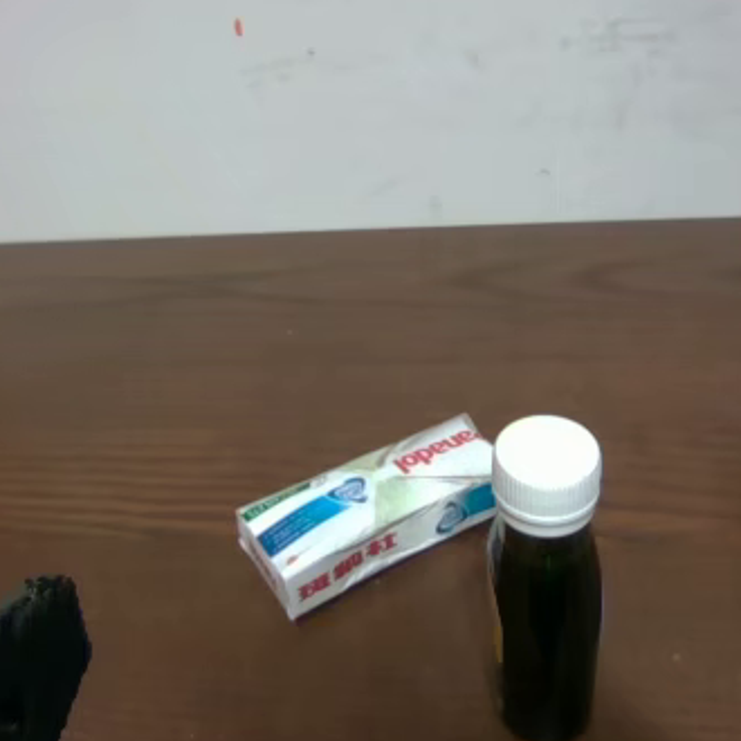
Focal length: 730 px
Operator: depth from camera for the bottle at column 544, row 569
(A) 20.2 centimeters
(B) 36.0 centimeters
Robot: (A)
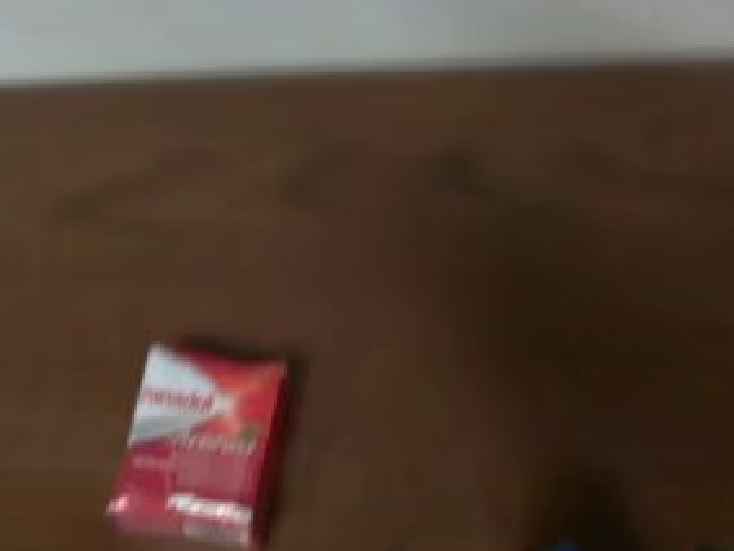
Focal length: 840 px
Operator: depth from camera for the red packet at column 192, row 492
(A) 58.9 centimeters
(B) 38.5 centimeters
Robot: (B)
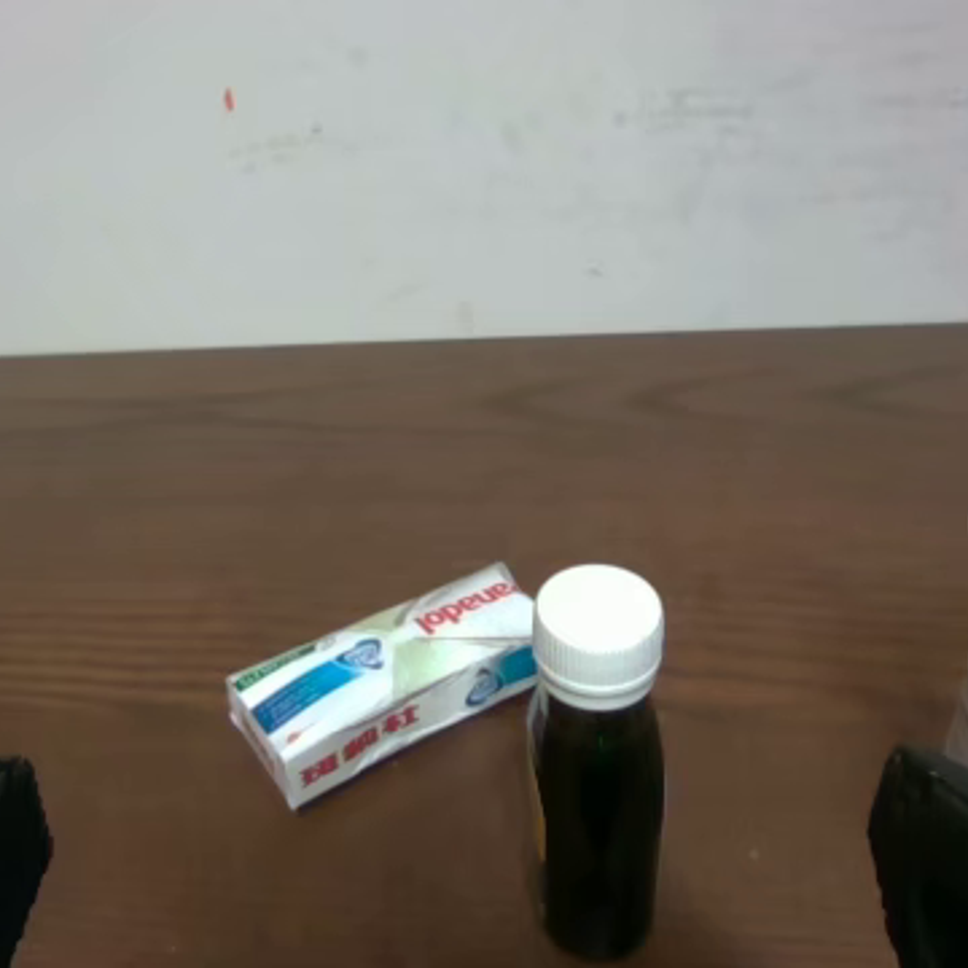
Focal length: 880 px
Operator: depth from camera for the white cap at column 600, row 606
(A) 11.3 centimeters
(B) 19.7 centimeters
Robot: (B)
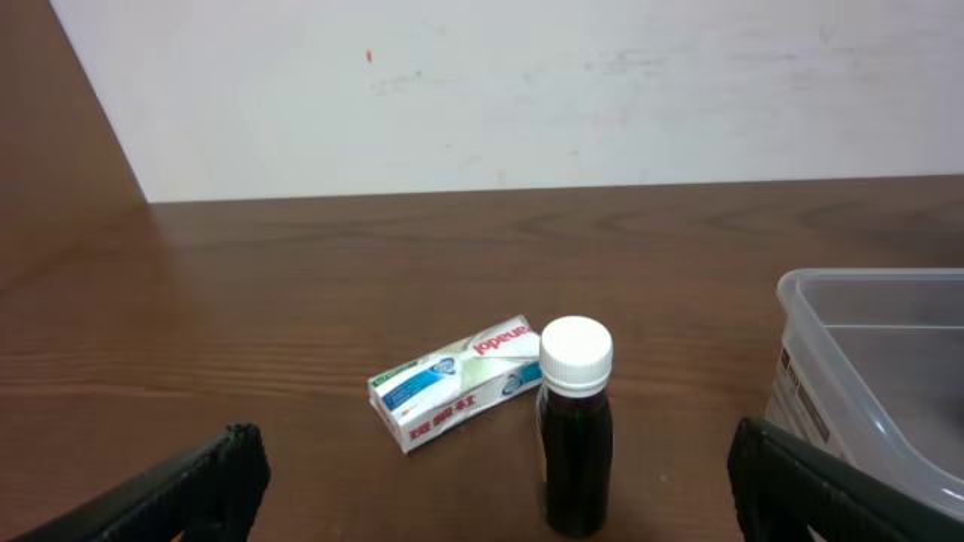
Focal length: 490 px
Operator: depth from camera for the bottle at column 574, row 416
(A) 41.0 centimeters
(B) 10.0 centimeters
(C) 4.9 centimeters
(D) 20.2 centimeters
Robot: (D)
